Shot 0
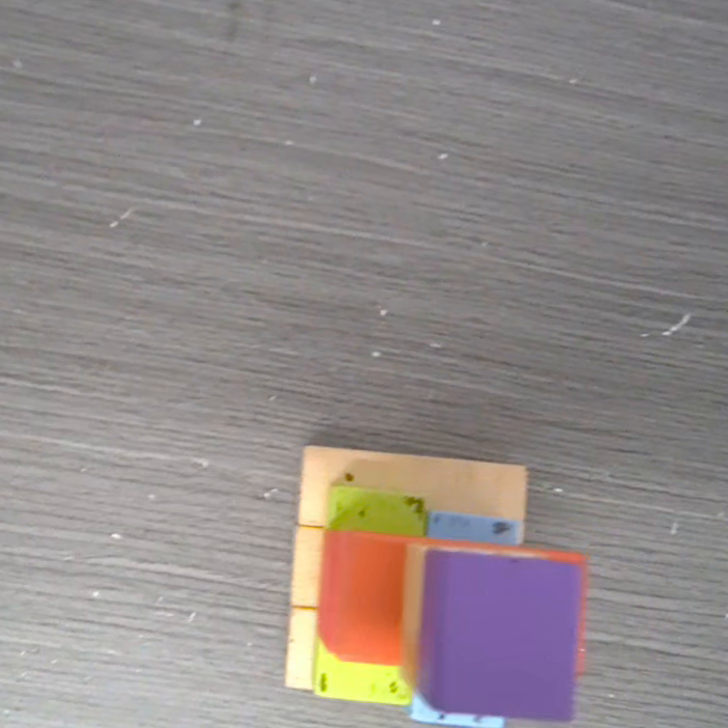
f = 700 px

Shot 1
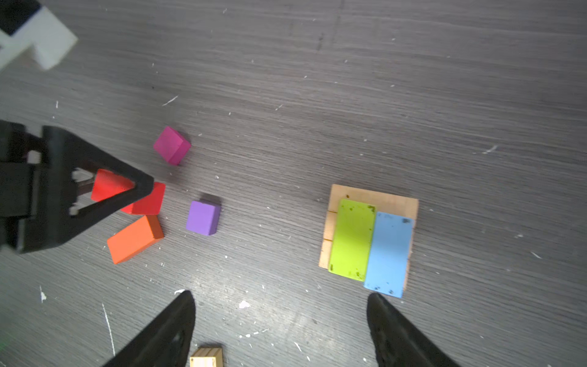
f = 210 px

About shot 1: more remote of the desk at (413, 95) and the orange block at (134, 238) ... The orange block.
